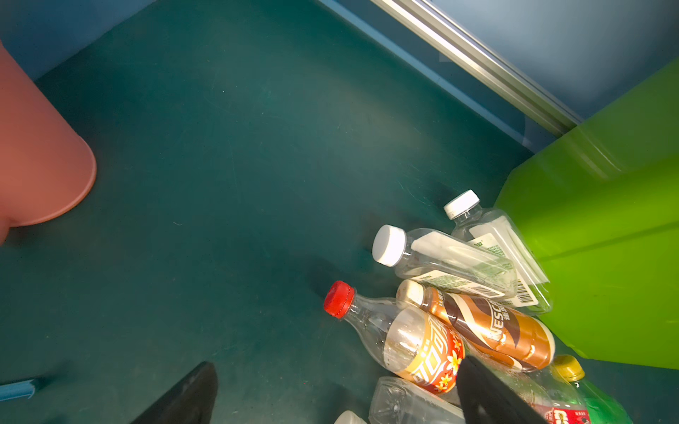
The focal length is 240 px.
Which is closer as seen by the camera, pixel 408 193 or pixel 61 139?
pixel 61 139

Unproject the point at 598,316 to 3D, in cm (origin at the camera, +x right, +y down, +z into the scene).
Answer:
(29.3, 11.0, 26.8)

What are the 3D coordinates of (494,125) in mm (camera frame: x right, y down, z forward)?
(296, -152, 477)

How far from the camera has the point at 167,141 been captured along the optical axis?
0.25m

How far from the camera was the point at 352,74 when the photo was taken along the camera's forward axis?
38.9cm

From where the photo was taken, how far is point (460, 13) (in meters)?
0.39

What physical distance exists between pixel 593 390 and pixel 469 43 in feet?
1.44

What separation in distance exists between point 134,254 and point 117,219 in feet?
0.11

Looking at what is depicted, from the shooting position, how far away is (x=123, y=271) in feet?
0.63

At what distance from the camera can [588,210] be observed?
0.24 metres

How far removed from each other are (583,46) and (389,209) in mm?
355

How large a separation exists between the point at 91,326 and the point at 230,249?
4.41 inches

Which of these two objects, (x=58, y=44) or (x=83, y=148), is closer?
(x=83, y=148)

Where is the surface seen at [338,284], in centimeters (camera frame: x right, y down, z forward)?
(-0.1, 6.3, 21.3)

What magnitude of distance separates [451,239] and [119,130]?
35.2 centimetres

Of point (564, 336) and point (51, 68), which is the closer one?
point (51, 68)

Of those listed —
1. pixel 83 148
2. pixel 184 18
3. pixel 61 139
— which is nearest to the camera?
pixel 61 139

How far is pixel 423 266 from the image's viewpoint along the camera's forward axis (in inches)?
9.46

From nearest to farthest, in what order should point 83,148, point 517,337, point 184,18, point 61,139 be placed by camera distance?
point 61,139 < point 83,148 < point 517,337 < point 184,18

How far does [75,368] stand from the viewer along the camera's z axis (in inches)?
6.29

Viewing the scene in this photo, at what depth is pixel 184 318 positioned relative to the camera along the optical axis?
0.638ft

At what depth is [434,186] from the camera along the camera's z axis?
0.36 meters

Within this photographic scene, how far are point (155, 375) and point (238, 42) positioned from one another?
368 millimetres
